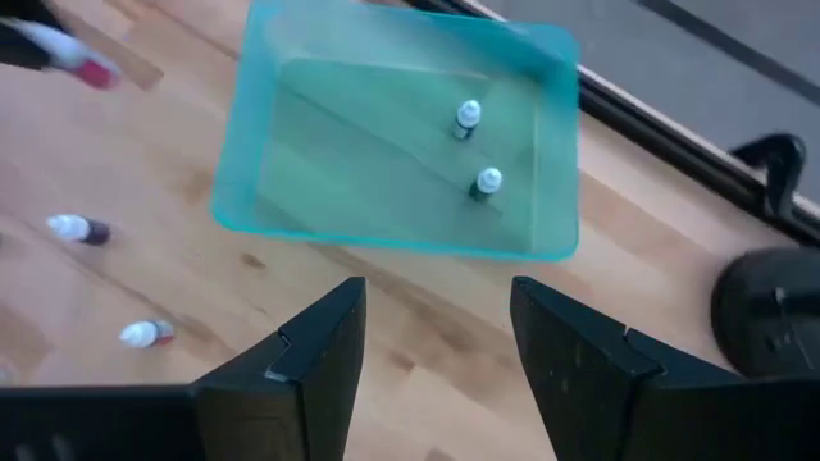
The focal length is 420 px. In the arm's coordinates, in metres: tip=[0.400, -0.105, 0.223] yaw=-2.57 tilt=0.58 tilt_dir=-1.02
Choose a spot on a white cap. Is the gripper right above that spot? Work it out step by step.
White cap: pixel (69, 226)
Where the gripper would land: (417, 315)
Offset right in the picture ≈ -0.249 m
Offset up in the picture ≈ 0.059 m
Picture right, in the arm's axes = (cos(yaw), sin(yaw)) = (cos(-2.57), sin(-2.57)) = (-0.841, -0.541)
Picture up, in the arm's axes = (-sin(yaw), cos(yaw)) = (0.541, -0.841)
Move = offset right * picture right + offset up * picture up = -0.249 * (-0.841, -0.541) + 0.059 * (0.541, -0.841) = (0.241, 0.085) m
New position = tip + move = (0.400, -0.105) + (0.241, 0.085) = (0.641, -0.020) m
Length of the move = sqrt(0.241^2 + 0.085^2) = 0.256 m
Lined up (within 0.02 m)? 0.256 >= 0.02, so no
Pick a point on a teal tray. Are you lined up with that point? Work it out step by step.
Teal tray: pixel (349, 168)
Where the gripper would land: (417, 315)
Offset right in the picture ≈ -0.059 m
Offset up in the picture ≈ 0.123 m
Picture right, in the arm's axes = (cos(yaw), sin(yaw)) = (cos(-2.57), sin(-2.57)) = (-0.841, -0.541)
Picture up, in the arm's axes = (-sin(yaw), cos(yaw)) = (0.541, -0.841)
Move = offset right * picture right + offset up * picture up = -0.059 * (-0.841, -0.541) + 0.123 * (0.541, -0.841) = (0.116, -0.072) m
New position = tip + move = (0.400, -0.105) + (0.116, -0.072) = (0.516, -0.177) m
Length of the move = sqrt(0.116^2 + (-0.072)^2) = 0.137 m
Lined up (within 0.02 m)? 0.137 >= 0.02, so no
